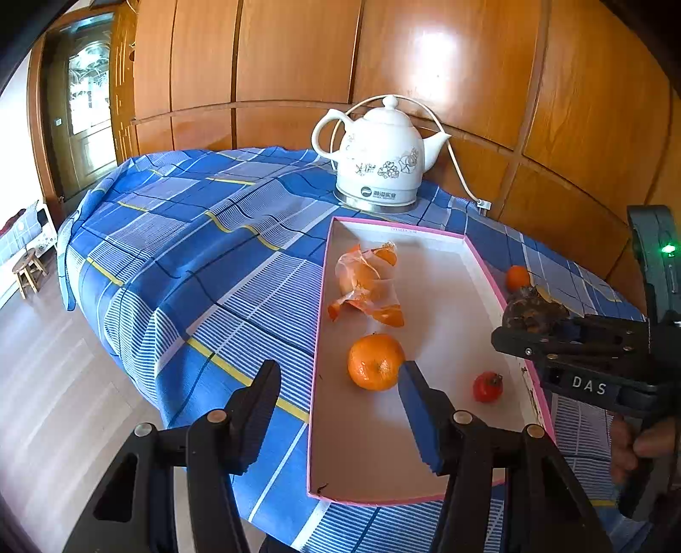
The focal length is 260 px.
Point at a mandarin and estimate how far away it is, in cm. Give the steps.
Position in the image: (374, 362)
Endpoints: (364, 389), (384, 334)
Size in the image = √((384 − 364)² + (389 − 334)²) = 59 px
Physical size ≈ 4.1 cm
Distance from the camera = focal length × physical size ÷ size in the image = 260 × 4.1 ÷ 59 = 18.1 cm
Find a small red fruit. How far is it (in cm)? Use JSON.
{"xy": [487, 386], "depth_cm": 17.0}
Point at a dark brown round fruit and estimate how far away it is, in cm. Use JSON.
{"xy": [532, 312], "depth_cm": 17.7}
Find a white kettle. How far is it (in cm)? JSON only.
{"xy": [378, 157], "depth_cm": 35.2}
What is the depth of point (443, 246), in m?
0.335
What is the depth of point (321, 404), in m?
0.172
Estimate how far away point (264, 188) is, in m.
0.401
